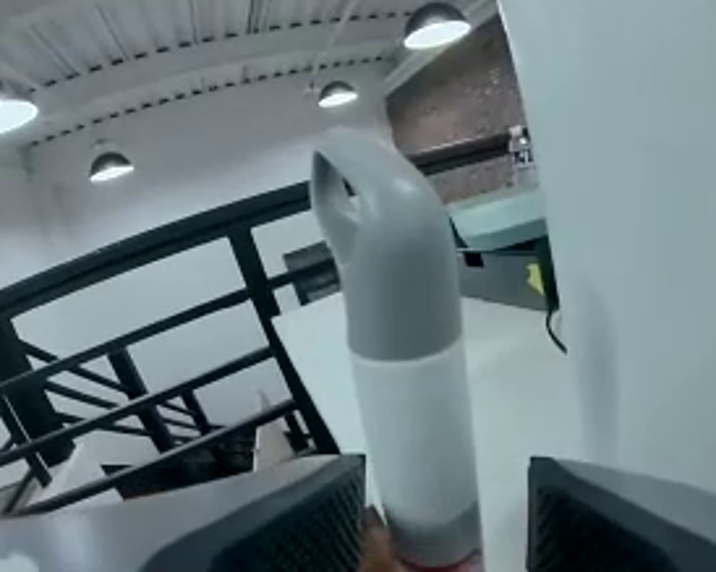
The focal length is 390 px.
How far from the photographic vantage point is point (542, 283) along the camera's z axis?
334 mm

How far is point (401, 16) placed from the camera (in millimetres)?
4485

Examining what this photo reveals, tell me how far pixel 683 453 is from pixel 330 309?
55.1cm

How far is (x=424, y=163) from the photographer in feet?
3.79

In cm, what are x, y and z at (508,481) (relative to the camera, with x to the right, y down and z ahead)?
(7.5, 10.5, 18.5)

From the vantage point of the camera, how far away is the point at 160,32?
3.43 meters

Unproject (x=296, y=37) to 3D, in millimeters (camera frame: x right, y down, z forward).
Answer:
(-820, -2870, 4202)

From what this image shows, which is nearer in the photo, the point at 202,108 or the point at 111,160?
the point at 111,160

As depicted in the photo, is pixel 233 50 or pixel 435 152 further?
pixel 233 50

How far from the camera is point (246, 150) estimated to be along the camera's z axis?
5.74 meters

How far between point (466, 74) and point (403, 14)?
123.7 cm

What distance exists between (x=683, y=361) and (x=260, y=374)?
19.532 ft

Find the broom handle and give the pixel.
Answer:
[401, 366]

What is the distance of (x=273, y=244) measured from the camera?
6198mm

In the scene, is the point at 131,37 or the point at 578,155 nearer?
the point at 578,155

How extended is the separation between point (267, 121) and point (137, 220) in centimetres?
236.6

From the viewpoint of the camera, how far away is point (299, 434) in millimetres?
5424

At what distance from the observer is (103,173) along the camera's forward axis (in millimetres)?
4172
